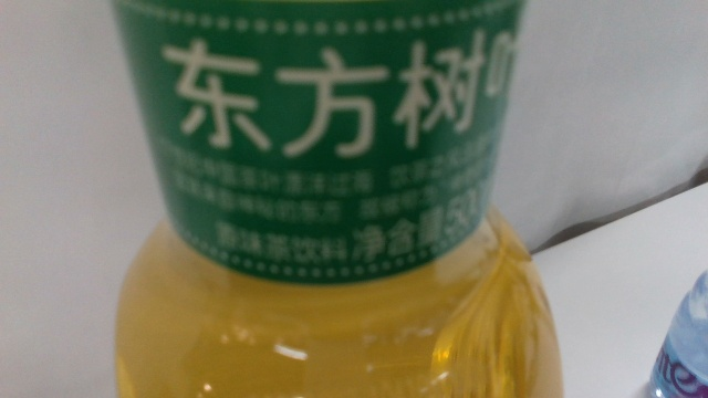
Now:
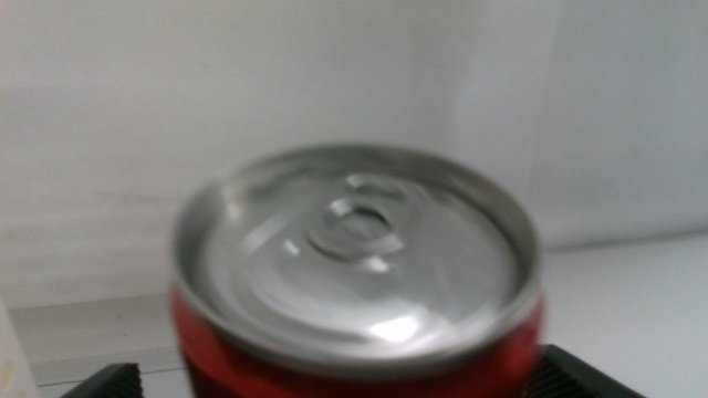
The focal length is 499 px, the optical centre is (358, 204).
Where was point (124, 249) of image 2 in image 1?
out of view
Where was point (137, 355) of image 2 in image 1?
out of view
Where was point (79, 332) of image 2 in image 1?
out of view
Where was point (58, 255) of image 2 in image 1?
out of view
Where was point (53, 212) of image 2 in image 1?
out of view
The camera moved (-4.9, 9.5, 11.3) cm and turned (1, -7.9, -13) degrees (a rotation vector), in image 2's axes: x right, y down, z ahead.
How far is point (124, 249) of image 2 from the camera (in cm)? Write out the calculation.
In image 1: out of view, so can't triangulate
Depth by eye ≈ 22.0 cm
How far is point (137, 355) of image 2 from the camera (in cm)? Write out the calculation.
In image 1: out of view, so can't triangulate
Depth by eye ≈ 21.7 cm
